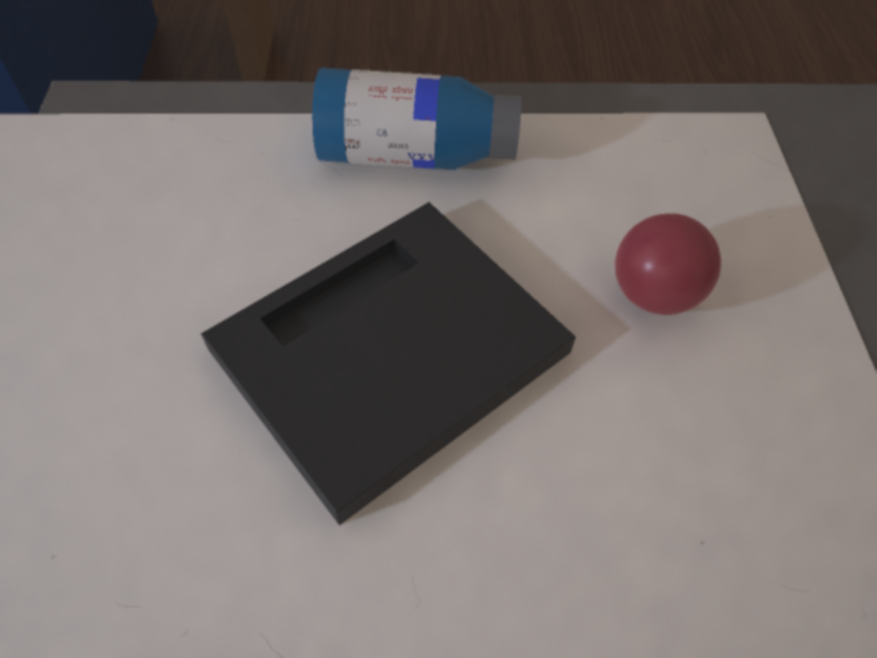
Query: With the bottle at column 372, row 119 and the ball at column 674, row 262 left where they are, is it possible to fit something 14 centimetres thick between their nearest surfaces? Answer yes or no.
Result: No
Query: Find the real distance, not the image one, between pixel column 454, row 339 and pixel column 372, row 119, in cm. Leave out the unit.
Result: 11
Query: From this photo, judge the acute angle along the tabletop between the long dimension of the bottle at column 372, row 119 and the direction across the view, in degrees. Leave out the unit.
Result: 4
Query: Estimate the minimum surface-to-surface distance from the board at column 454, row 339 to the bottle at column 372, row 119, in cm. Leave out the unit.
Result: 2
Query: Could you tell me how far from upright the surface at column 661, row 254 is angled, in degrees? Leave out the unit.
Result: 54
